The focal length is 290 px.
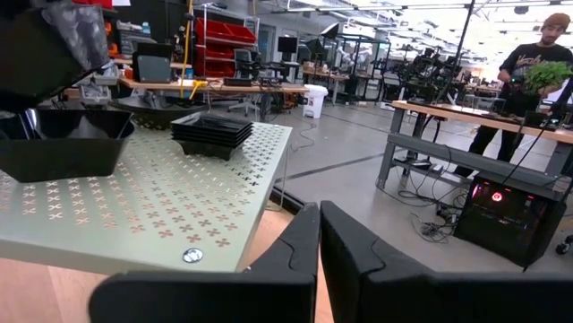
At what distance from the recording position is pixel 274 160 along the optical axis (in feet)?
0.949

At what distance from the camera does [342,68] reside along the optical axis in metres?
4.943

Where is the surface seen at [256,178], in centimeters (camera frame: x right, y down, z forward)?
(-2.5, 1.2, 24.1)

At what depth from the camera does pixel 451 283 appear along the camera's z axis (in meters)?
0.035

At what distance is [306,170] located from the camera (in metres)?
2.853

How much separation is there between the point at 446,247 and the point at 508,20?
3768 mm

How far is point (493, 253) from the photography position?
2034mm

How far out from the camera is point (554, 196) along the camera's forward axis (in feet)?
5.958

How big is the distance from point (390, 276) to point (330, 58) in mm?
5208

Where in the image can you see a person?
[523,63]

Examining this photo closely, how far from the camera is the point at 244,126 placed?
291mm

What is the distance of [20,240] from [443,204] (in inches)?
114.16

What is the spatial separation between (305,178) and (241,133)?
247.3 cm

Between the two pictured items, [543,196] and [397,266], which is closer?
[397,266]

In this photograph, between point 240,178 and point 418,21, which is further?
point 418,21

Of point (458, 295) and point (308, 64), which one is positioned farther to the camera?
point (308, 64)

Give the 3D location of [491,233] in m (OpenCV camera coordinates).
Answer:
(1.470, 0.504, 2.059)

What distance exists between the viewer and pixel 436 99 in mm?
2063
